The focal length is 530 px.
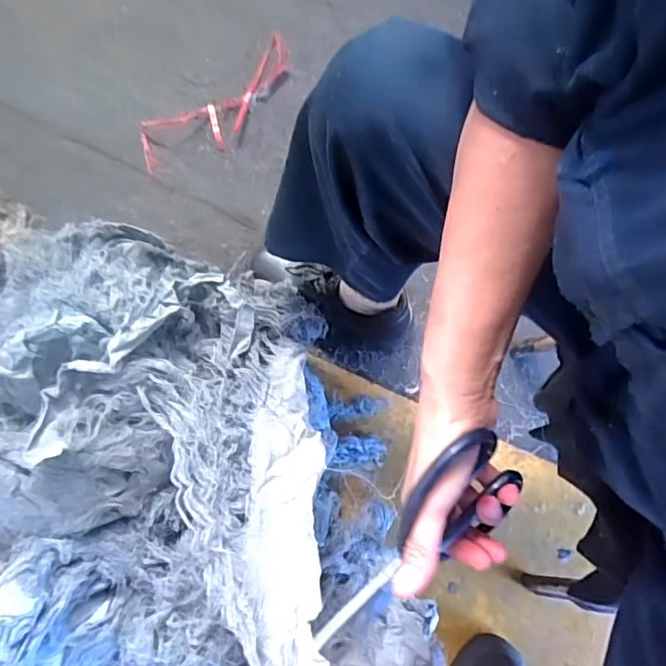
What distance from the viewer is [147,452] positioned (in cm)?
56.8

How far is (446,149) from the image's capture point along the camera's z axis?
1.159 feet

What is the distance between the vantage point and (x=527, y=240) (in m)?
0.310

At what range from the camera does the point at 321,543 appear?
0.673 m

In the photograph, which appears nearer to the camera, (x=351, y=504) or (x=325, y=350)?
(x=351, y=504)

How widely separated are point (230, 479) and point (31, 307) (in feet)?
1.069

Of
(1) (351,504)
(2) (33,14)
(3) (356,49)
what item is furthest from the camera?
(2) (33,14)

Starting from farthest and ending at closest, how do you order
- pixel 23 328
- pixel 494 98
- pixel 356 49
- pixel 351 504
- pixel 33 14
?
pixel 33 14 > pixel 351 504 > pixel 23 328 > pixel 356 49 > pixel 494 98

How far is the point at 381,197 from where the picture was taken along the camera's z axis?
1.310 ft

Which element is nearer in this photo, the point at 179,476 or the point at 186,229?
the point at 179,476

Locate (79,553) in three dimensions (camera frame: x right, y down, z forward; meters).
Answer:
(-0.274, 0.238, 0.569)

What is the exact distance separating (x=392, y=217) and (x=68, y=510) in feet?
1.483

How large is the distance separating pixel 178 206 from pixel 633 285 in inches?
30.91

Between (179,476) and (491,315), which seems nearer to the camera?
(491,315)

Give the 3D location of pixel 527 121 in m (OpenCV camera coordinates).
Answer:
(0.106, -0.115, 0.286)

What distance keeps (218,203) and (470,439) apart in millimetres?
681

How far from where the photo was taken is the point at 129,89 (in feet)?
3.128

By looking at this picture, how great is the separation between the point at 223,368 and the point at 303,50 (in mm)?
656

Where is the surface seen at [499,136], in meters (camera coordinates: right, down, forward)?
(0.094, -0.111, 0.297)

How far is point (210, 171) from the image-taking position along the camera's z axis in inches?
35.03

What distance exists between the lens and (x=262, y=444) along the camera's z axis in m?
0.551

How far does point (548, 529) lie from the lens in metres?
0.731

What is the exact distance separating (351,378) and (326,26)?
2.160 feet
